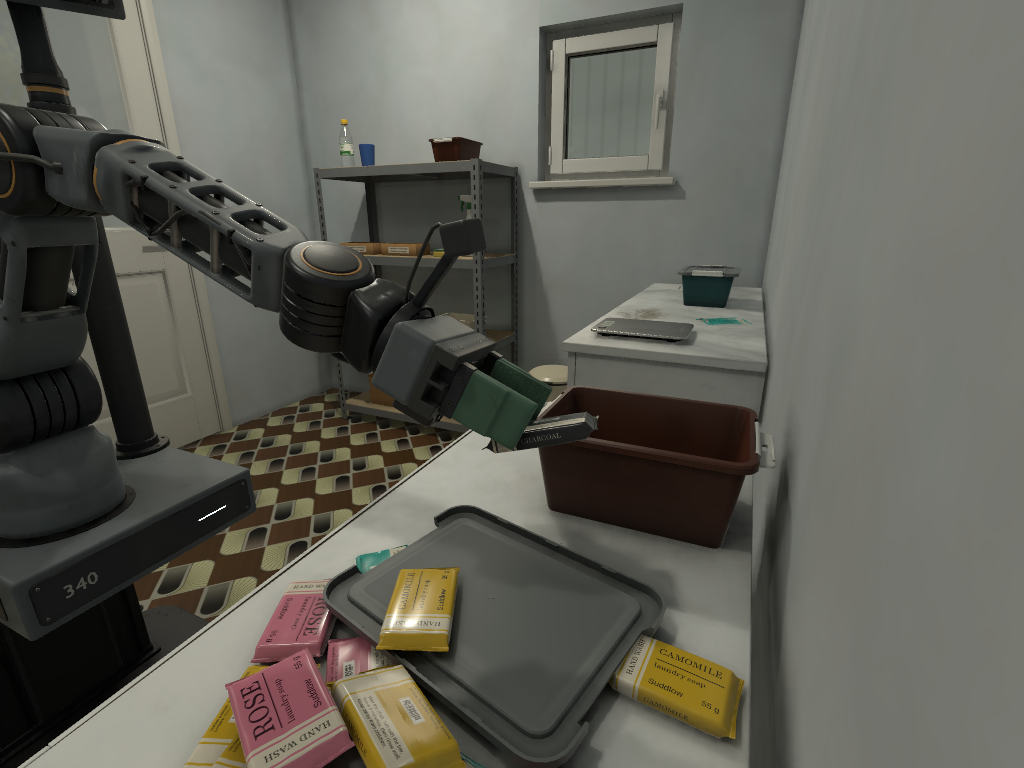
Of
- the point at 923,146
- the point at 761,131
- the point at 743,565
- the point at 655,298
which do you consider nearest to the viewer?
the point at 923,146

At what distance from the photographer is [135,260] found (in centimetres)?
218.1

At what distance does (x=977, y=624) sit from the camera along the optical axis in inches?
4.71

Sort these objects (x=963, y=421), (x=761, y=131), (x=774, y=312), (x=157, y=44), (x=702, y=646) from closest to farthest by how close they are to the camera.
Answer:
(x=963, y=421) < (x=702, y=646) < (x=774, y=312) < (x=761, y=131) < (x=157, y=44)

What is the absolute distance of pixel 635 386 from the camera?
1.107 meters

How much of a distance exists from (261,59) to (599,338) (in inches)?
101.77

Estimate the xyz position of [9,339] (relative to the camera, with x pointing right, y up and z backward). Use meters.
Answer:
(-0.541, 0.048, -0.543)

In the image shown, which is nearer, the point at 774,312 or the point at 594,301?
the point at 774,312

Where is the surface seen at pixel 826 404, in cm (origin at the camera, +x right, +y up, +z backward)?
(21.5, -1.4, -34.5)

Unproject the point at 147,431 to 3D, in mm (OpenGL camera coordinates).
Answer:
(-624, -81, -863)

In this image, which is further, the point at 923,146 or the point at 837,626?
the point at 837,626

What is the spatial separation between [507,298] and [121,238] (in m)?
1.707

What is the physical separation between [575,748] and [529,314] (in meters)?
2.380

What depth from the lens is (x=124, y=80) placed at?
2.061 meters

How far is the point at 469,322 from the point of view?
239.1cm

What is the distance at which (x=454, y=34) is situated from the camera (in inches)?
92.87

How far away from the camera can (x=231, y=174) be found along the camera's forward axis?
252.3 cm

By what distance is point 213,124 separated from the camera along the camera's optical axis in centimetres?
241.0

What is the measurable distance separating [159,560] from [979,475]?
0.854 m

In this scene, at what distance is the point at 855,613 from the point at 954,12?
24.5cm

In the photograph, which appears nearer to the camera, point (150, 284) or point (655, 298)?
point (655, 298)

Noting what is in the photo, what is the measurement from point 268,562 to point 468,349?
160.1cm

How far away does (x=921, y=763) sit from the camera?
138 mm
